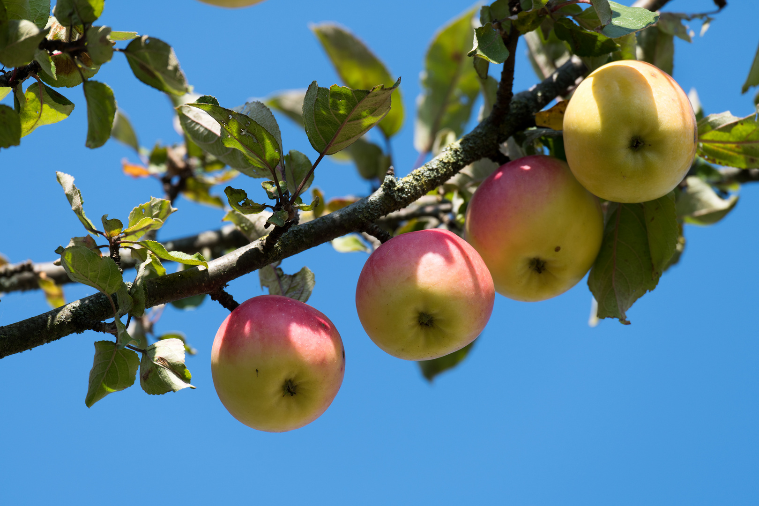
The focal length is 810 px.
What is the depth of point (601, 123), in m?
0.33
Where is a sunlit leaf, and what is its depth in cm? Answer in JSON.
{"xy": [360, 68], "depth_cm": 51.0}
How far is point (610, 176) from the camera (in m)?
0.33
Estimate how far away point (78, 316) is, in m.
0.32
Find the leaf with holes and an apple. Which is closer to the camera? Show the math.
Leaf with holes: pixel (447, 83), depth ≈ 51.8 cm
Apple: pixel (534, 227), depth ≈ 34.5 cm
Compare the depths: 34.5 < 51.8
Closer to the camera: apple
